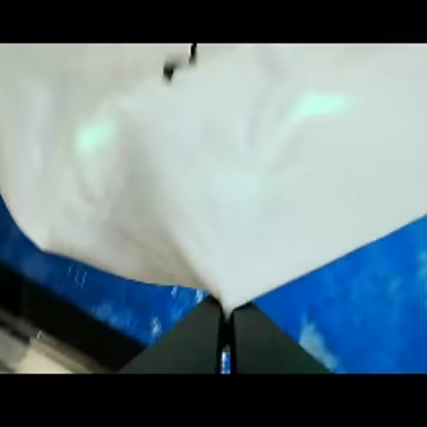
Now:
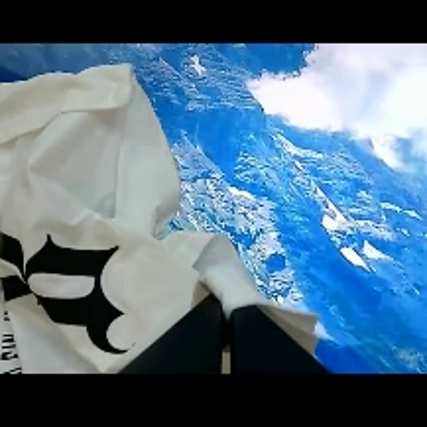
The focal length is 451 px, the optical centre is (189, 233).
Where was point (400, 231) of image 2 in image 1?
out of view
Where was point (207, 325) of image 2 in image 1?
on the gripper
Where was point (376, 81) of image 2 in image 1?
out of view
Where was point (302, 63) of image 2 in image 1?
out of view
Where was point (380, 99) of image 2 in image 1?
out of view
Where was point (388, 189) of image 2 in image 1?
out of view
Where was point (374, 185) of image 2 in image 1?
out of view
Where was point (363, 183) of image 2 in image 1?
out of view
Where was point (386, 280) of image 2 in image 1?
out of view
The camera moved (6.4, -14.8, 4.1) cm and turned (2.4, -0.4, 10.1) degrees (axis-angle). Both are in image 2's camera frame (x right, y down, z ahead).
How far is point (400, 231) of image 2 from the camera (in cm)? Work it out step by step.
In image 1: out of view, so can't triangulate
Depth ≈ 43.7 cm
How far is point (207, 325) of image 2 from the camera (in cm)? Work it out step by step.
In image 1: it moves with the camera, so can't triangulate
Depth ≈ 13.0 cm
